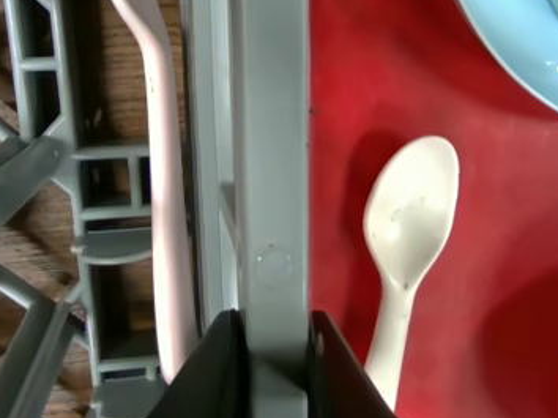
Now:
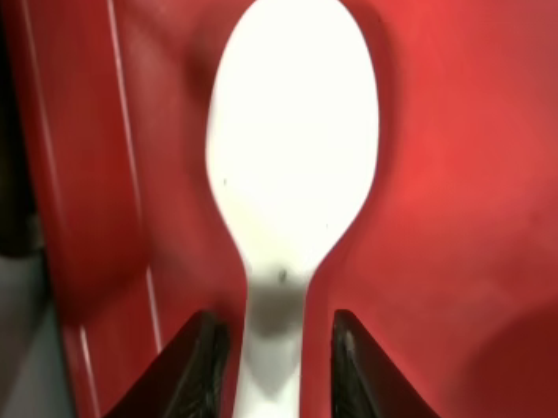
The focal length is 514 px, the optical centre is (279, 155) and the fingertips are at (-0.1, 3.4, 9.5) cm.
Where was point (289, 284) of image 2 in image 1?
[407, 290]
